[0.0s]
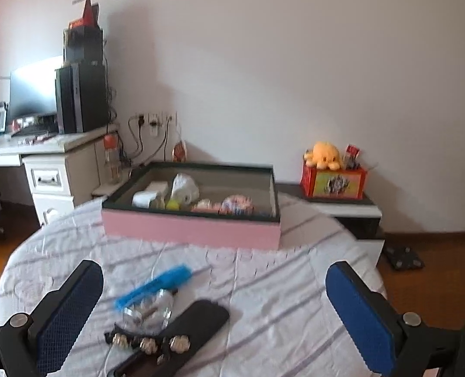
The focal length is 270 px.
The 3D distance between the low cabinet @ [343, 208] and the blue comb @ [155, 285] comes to 114.0 centimetres.
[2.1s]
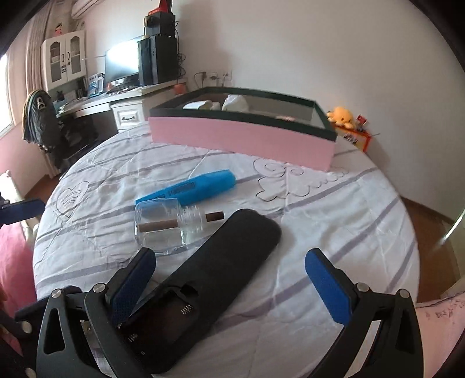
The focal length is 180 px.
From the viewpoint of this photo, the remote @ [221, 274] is 11.1 centimetres away.
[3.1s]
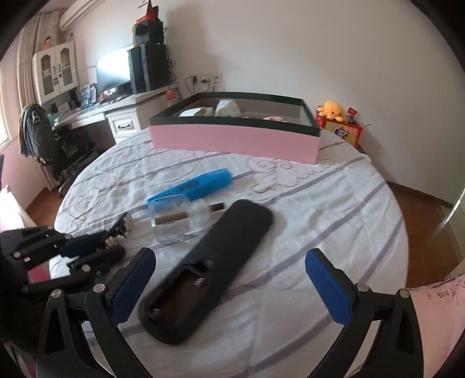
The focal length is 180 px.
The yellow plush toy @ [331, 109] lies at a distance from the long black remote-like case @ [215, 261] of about 122.1 centimetres.
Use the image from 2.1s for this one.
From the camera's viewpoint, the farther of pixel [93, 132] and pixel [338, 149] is pixel [93, 132].
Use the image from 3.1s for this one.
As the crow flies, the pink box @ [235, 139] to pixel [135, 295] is 23.8 centimetres.
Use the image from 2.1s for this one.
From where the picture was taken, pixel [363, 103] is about 89.3 centimetres away.
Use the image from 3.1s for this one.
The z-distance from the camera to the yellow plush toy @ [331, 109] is 92.1 centimetres.
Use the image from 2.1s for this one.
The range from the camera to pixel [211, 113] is 22.0 centimetres.
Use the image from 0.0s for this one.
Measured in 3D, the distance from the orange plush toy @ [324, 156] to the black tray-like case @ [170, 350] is 123.4 centimetres.
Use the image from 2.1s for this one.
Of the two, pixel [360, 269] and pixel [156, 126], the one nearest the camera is pixel [360, 269].
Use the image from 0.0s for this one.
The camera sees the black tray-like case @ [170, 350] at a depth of 20.1 centimetres.
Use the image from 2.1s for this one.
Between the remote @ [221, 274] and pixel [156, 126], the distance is 24.5 centimetres.
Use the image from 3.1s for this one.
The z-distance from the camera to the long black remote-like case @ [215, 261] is 13.0 centimetres.
